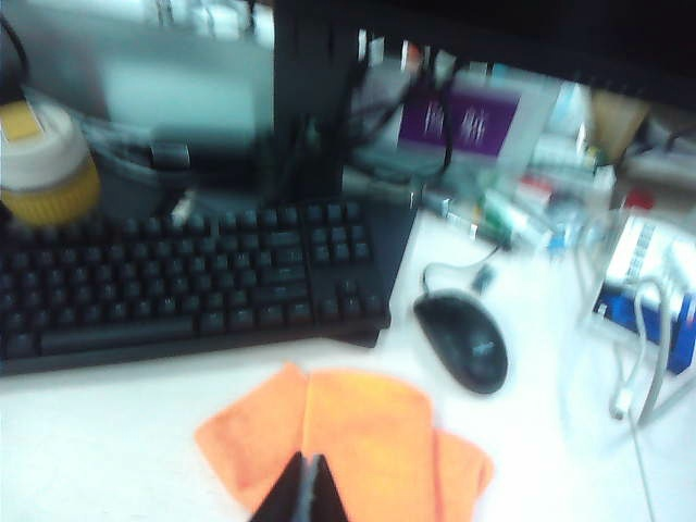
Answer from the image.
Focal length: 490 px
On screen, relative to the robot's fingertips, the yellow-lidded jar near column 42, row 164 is higher.
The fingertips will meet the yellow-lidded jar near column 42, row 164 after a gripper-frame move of 0.26 m to the left, 0.05 m down and 0.33 m forward.
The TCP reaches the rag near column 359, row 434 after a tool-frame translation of 0.01 m to the right, 0.22 m down and 0.21 m forward.
